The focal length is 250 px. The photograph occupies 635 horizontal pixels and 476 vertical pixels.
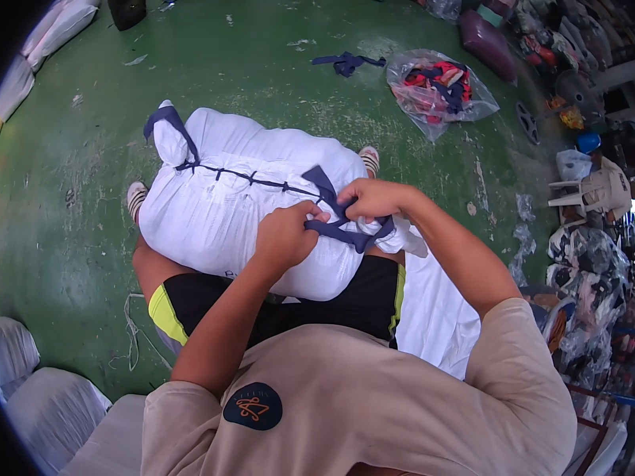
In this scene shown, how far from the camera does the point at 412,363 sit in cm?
26.5

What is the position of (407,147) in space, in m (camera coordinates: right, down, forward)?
(0.470, -0.489, 1.171)

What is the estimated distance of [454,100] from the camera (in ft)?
3.657

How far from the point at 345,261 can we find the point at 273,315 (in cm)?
17.5

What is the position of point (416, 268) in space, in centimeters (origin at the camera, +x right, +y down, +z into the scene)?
(45.4, 13.9, 105.4)

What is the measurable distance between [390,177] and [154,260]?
1.050 meters

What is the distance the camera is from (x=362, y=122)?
1.121 m

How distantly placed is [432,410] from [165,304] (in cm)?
45.6

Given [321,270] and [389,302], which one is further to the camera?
[389,302]

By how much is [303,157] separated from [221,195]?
158 millimetres

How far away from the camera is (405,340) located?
974mm

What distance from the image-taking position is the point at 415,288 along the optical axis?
103.6cm

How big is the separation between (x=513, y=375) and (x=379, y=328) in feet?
0.997

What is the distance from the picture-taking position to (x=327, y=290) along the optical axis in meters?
0.430

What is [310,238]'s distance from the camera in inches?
14.05

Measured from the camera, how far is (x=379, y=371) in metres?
0.267

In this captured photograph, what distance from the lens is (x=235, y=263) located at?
1.344ft

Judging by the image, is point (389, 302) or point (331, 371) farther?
point (389, 302)

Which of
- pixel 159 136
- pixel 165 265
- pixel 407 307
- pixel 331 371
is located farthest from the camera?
pixel 407 307

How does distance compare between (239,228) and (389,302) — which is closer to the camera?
(239,228)

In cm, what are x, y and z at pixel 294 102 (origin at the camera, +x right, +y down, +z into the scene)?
(-12.2, -65.6, 104.9)

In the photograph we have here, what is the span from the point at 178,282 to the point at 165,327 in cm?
9.7

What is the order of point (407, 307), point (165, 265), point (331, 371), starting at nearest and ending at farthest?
point (331, 371) → point (165, 265) → point (407, 307)
